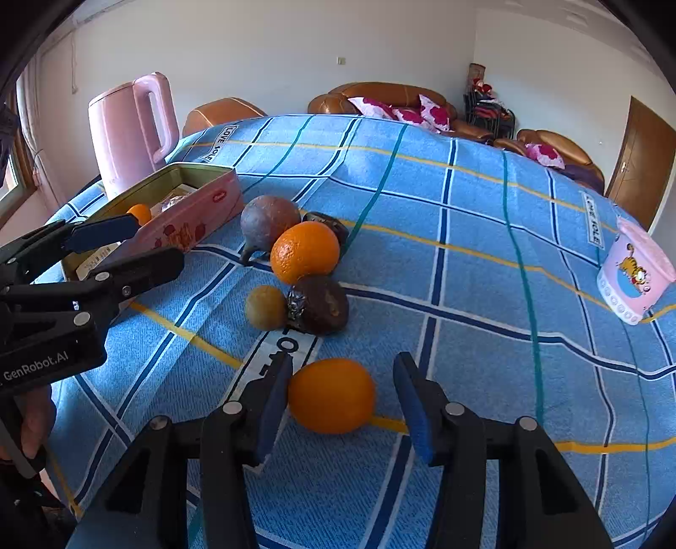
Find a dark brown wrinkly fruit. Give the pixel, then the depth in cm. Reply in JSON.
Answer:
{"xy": [321, 304], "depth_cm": 13.5}

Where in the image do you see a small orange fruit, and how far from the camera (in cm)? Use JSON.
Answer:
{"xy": [331, 395], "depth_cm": 9.5}

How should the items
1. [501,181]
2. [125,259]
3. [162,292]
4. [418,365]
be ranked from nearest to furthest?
[125,259]
[418,365]
[162,292]
[501,181]

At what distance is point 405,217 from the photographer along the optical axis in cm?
24.1

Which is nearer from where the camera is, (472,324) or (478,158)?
(472,324)

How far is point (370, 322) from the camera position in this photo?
0.155 meters

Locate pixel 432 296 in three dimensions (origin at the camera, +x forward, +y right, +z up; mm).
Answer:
(169, 62, -4)

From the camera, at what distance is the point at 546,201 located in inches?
9.76

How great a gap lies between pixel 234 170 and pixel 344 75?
8.886ft

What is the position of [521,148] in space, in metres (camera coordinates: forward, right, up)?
(2.146, 2.105, 1.667)

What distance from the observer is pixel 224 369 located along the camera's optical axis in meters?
0.131

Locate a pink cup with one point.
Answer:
(633,274)

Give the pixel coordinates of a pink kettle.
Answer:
[126,131]

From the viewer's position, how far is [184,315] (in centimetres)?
15.4

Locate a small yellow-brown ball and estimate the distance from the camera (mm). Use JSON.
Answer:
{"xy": [266, 307], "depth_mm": 140}

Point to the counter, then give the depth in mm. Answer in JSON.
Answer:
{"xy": [464, 262], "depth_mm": 195}

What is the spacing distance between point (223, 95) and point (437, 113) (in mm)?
2188

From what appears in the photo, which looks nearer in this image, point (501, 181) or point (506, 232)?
point (506, 232)

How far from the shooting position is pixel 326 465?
0.099 meters

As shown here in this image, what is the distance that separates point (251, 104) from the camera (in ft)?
3.204

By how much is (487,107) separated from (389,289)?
3.853 meters

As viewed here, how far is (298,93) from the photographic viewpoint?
1.897 meters
